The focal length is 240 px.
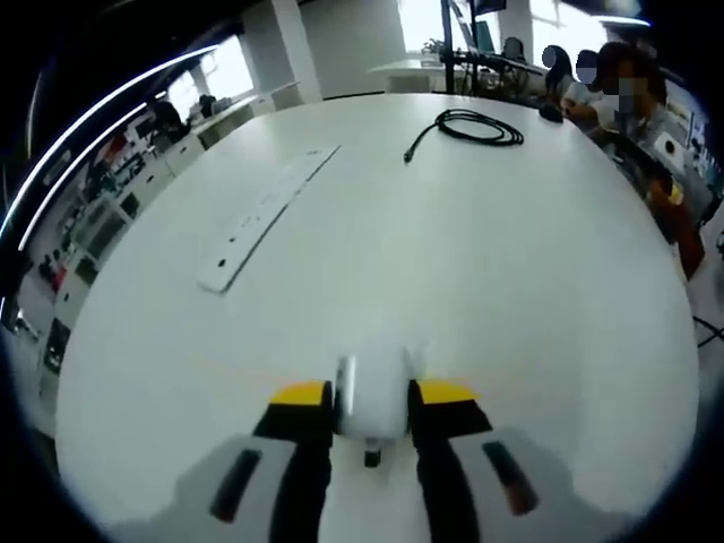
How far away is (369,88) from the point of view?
375.8cm

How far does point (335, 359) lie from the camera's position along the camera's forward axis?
0.145 m

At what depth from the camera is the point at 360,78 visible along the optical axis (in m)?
3.610

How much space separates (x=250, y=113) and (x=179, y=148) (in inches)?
40.38

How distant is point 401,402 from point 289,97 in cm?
420.3

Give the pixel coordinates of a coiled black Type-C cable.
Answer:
(475, 128)

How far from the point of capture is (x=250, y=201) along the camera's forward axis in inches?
11.38

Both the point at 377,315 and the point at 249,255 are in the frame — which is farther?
the point at 249,255

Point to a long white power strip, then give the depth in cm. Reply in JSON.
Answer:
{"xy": [266, 215], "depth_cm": 25.9}

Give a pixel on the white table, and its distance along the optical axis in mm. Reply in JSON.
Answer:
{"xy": [475, 260], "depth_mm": 174}

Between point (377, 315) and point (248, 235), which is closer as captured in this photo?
point (377, 315)

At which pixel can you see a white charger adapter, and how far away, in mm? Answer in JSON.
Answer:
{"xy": [371, 402], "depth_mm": 89}

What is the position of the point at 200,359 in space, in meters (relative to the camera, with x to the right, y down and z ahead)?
(-0.141, 0.074, 0.156)

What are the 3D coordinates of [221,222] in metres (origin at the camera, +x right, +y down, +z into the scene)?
(-0.198, -0.066, 0.276)

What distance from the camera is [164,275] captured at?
236 mm

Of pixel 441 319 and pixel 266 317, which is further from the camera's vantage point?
pixel 266 317

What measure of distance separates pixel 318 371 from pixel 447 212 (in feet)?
0.574

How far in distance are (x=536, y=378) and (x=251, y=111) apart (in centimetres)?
304.1

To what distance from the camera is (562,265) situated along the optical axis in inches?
6.05

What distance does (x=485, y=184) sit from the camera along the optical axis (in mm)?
231

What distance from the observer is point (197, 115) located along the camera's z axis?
273.0 centimetres
